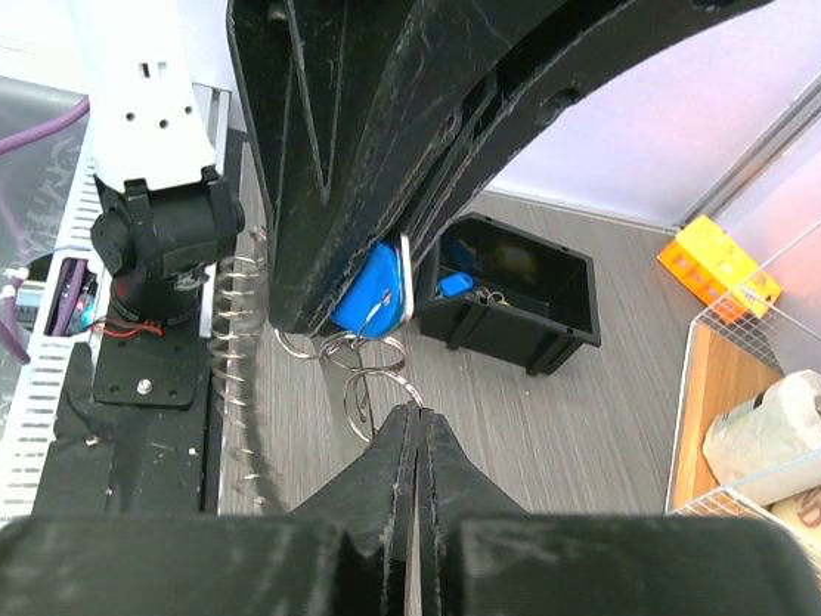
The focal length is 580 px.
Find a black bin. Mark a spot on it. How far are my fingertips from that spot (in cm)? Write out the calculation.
Where the fingertips would meet: at (416, 423), depth ≈ 14.9 cm
Black bin: at (532, 339), depth ≈ 55.3 cm
Ahead = object depth − fingertip depth = 55.3 − 14.9 = 40.4 cm
Right of the fingertips ≈ 10.3 cm
Down from the fingertips ≈ -3.2 cm
Straight-line distance = √(ahead² + right² + down²) = √(40.4² + 10.3² + (-3.2)²) = 41.8 cm
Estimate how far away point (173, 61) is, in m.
0.330
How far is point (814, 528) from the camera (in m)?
0.537
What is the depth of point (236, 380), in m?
0.463
